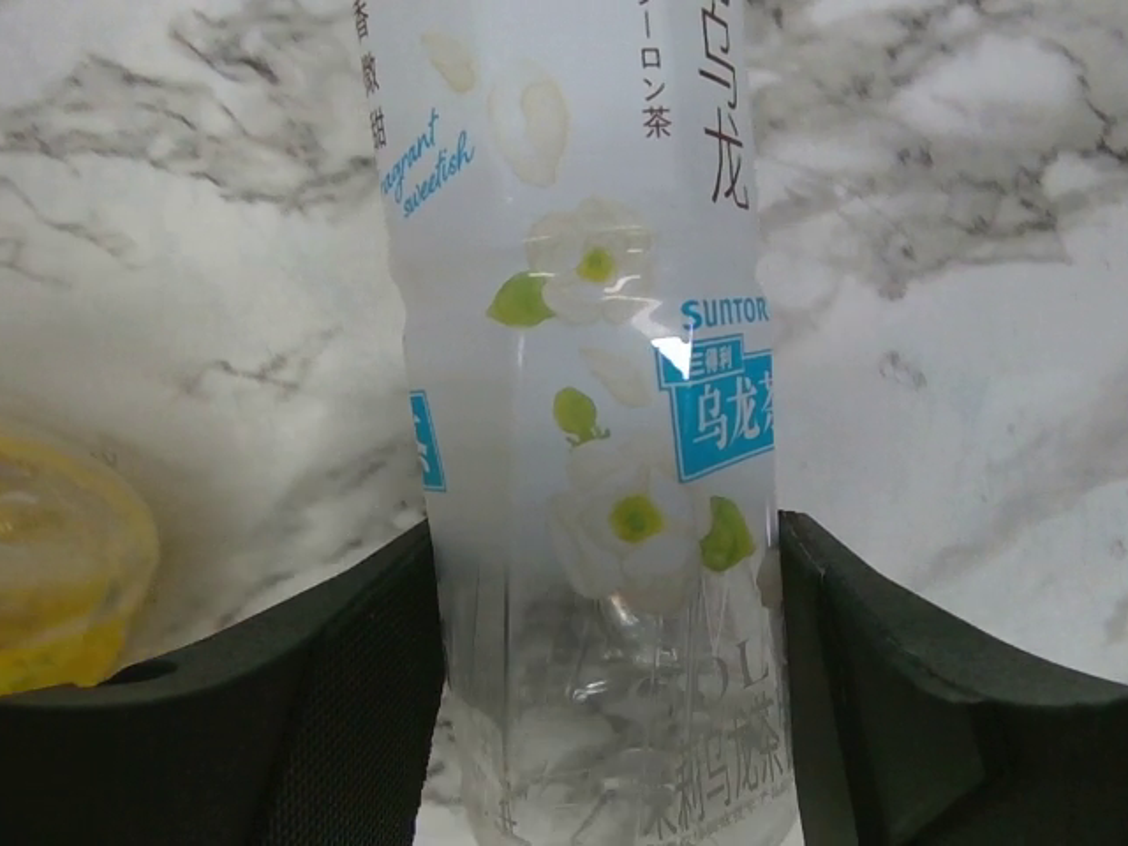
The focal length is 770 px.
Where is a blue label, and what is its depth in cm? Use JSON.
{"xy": [721, 392], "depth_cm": 11.3}
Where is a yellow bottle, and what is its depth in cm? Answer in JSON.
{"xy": [27, 527], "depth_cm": 12.0}
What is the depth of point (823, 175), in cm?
17.0
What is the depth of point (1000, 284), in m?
0.180
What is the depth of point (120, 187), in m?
0.149
